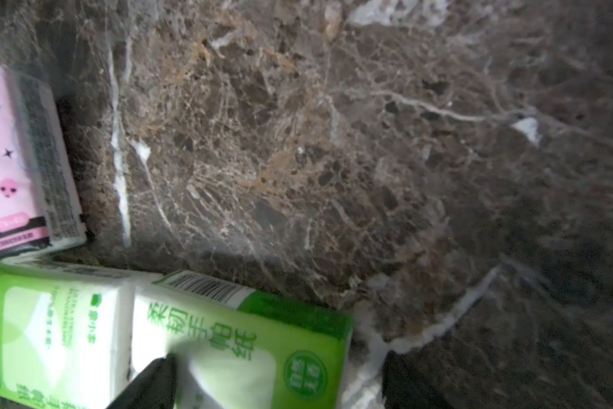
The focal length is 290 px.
> Suppose the pink packet at pixel x=7, y=210 stays put and the green tissue packet at pixel x=258, y=347 is blown away from it. Would the green tissue packet at pixel x=258, y=347 drift to the right in the photo?
Yes
> If the arm carries something sideways from the pink packet at pixel x=7, y=210 to the green tissue packet at pixel x=258, y=347, which direction does it move across the picture, right or left?
Right
> Sliding a ruler held flat across the picture from its bottom edge upward, which of the green tissue packet at pixel x=258, y=347 or the pink packet at pixel x=7, y=210 does the ruler reach first?
The green tissue packet
